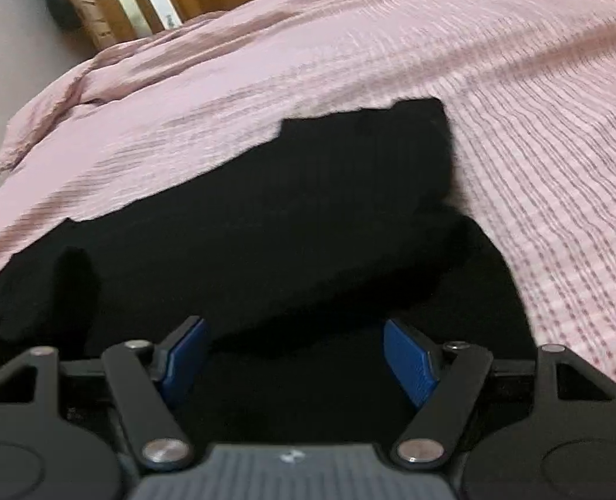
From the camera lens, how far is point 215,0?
258.2 cm

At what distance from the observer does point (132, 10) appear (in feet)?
9.329

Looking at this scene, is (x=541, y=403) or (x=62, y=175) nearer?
(x=541, y=403)

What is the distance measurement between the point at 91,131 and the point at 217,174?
0.562 metres

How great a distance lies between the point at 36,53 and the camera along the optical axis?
2.233 meters

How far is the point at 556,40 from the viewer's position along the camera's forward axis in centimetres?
29.7

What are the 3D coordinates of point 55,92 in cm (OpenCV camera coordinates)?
(-69.8, -42.9, 100.0)

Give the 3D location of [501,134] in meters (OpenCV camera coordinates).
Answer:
(0.128, -0.075, 0.259)

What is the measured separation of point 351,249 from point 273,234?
0.169 feet

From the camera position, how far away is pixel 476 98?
30.2 centimetres

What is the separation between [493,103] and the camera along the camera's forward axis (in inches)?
11.37

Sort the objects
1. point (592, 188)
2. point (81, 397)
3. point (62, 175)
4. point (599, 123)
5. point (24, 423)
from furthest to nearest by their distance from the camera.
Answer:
1. point (62, 175)
2. point (599, 123)
3. point (592, 188)
4. point (81, 397)
5. point (24, 423)

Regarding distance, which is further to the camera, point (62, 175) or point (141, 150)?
point (62, 175)

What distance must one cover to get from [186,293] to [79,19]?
2960 mm

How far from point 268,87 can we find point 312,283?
370mm

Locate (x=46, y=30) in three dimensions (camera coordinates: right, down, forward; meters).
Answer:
(-1.817, -1.503, 2.338)

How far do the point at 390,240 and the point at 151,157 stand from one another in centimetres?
37.9

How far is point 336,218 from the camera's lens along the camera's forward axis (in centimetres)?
22.3

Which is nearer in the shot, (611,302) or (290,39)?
(611,302)

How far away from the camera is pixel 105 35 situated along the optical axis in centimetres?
247.0

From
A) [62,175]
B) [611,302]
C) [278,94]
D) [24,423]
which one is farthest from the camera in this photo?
[62,175]

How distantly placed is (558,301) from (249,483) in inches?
6.08

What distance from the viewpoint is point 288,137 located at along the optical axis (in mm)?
359
